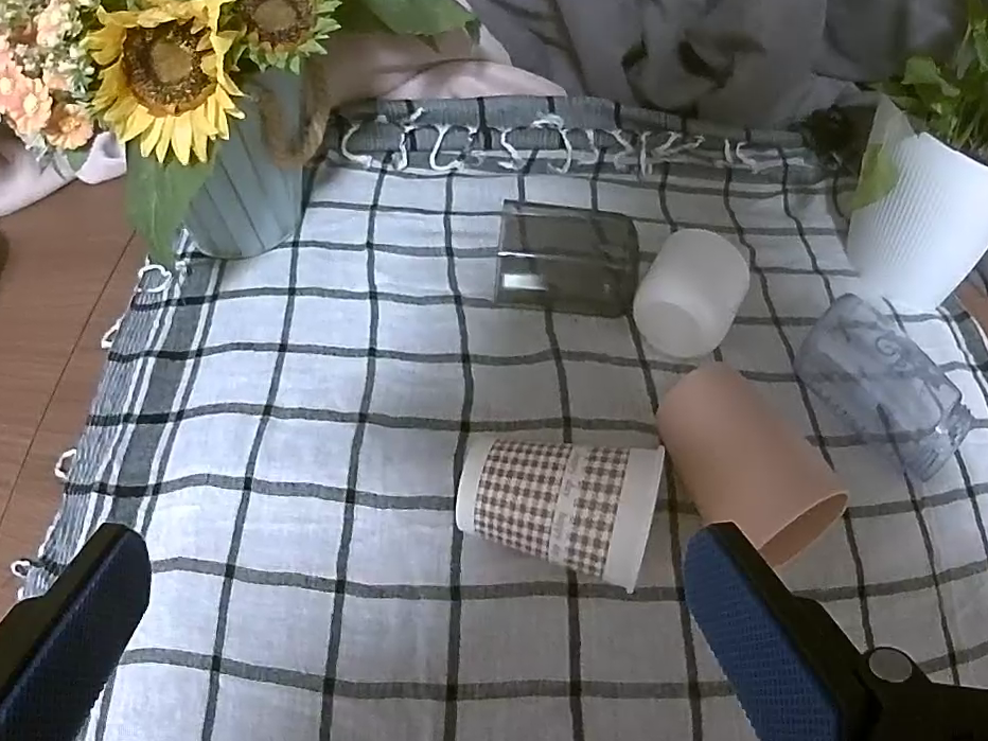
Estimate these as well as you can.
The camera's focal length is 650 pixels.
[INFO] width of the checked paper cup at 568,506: 5.5 cm
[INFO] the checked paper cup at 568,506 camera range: 28.5 cm
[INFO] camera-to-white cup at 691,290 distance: 37.3 cm
